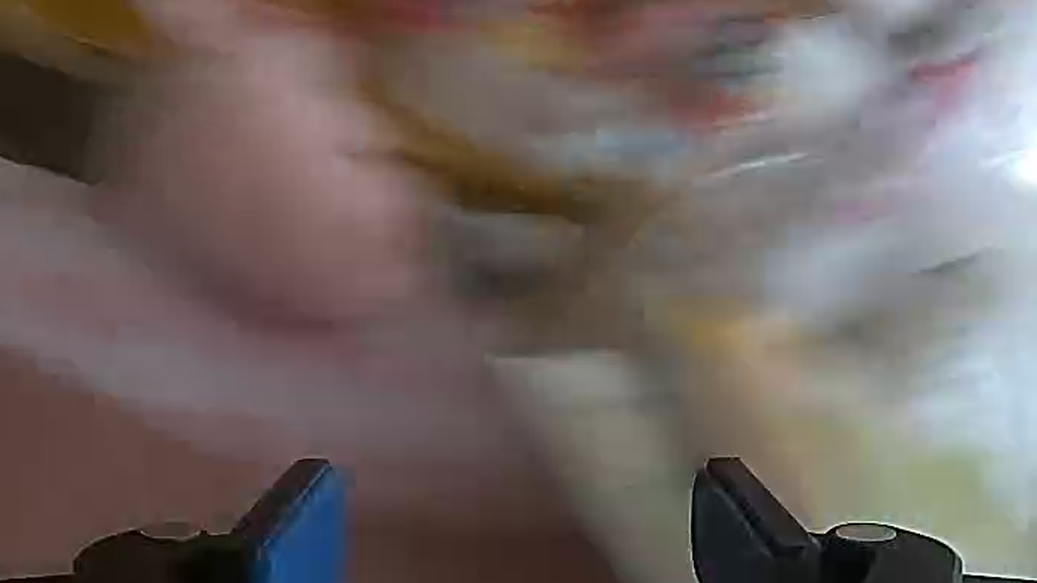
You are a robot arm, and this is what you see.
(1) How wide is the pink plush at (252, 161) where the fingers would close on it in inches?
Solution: Approximately 3.8 in.
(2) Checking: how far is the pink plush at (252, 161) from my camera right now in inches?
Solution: About 13.1 in from the camera.
